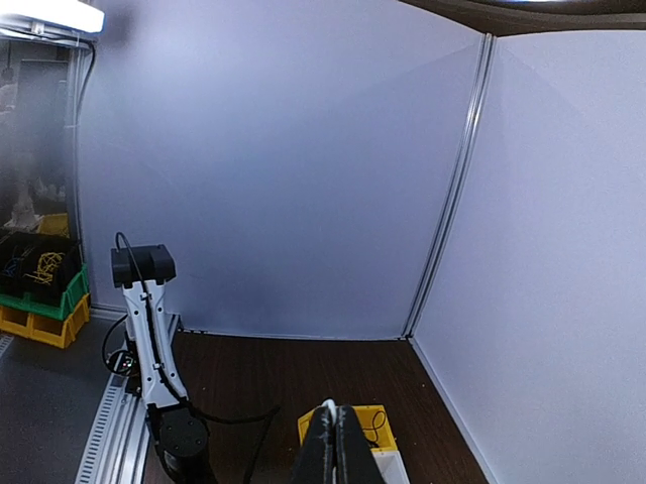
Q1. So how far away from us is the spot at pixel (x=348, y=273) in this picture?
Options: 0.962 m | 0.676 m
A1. 0.962 m

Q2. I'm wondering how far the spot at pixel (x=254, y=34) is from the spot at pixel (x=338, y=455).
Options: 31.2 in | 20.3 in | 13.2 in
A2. 31.2 in

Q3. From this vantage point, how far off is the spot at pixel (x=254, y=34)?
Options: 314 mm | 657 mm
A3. 657 mm

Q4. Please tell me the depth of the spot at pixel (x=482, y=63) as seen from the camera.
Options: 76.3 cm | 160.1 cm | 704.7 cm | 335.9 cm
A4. 76.3 cm

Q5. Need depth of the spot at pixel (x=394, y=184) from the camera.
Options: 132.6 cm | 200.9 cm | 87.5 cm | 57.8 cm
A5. 87.5 cm

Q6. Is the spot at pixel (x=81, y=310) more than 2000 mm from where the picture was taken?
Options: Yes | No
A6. No

